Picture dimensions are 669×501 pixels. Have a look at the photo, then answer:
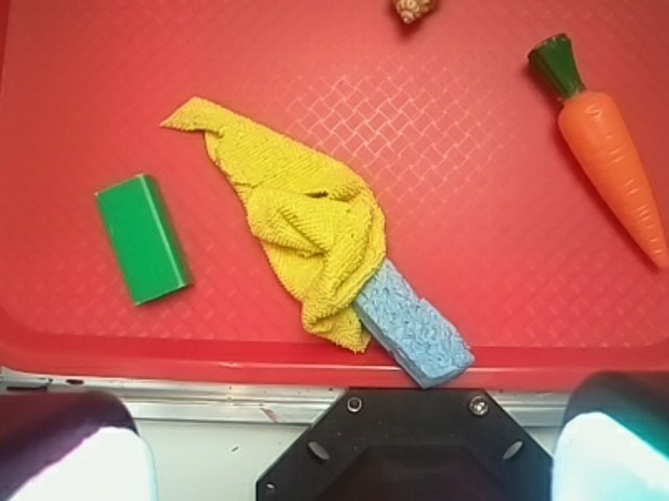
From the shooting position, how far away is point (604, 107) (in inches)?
10.11

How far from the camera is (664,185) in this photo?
0.28 meters

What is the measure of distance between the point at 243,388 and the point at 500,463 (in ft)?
0.43

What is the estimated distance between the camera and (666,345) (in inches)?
10.74

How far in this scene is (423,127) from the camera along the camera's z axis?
0.29 meters

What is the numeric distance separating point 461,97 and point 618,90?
8.5cm

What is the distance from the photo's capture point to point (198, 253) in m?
0.29

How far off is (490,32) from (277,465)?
248 mm

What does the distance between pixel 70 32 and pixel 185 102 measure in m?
0.08

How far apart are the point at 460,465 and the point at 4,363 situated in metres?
0.23

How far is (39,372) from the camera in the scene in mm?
282

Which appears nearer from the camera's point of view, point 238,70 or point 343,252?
point 343,252

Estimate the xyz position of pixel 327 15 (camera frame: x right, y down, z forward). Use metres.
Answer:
(-0.004, -0.127, 0.291)

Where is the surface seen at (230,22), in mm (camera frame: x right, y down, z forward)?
(-57, -124, 294)

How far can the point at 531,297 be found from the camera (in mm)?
281

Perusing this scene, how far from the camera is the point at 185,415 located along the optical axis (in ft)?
0.95

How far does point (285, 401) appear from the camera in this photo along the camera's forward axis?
28.7cm

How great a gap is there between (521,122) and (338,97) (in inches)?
3.85

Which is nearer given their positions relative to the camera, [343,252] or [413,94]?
[343,252]

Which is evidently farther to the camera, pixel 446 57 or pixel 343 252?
pixel 446 57

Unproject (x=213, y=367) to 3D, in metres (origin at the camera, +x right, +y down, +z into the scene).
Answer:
(-0.060, 0.058, 0.276)
